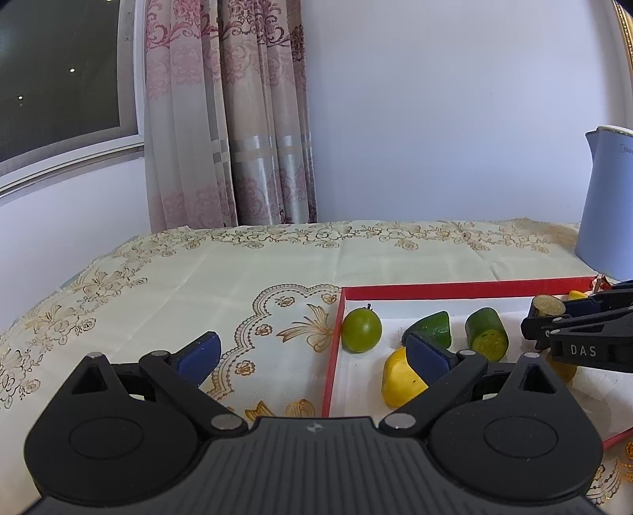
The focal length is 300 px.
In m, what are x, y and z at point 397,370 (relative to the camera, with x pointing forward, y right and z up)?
(0.182, 0.055, -0.071)

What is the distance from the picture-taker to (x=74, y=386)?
0.062 meters

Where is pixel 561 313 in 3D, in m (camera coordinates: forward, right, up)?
(0.172, 0.197, -0.040)

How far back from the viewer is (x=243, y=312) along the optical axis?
30.9cm

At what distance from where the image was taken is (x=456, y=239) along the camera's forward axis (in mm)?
438

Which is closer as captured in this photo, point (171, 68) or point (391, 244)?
point (391, 244)

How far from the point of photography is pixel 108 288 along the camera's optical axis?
14.77 inches

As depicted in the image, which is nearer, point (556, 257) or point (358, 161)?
point (556, 257)

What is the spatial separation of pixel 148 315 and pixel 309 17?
1.290m

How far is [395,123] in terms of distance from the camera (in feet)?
3.318

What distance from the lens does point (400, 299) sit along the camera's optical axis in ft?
0.887

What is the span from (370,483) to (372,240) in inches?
16.76

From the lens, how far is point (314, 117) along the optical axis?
3.759ft

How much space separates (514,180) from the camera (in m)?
0.889

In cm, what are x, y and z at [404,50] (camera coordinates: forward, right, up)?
(87.4, 34.1, 80.5)

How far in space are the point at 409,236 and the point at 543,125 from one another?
0.882 metres

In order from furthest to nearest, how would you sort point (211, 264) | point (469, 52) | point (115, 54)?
point (469, 52) → point (115, 54) → point (211, 264)

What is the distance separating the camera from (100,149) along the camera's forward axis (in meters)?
0.634

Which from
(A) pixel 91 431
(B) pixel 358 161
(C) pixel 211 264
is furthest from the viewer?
(B) pixel 358 161

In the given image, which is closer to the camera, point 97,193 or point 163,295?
point 163,295

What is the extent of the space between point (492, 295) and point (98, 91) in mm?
1045

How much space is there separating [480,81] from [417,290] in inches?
39.42

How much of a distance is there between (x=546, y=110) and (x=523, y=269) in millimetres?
892
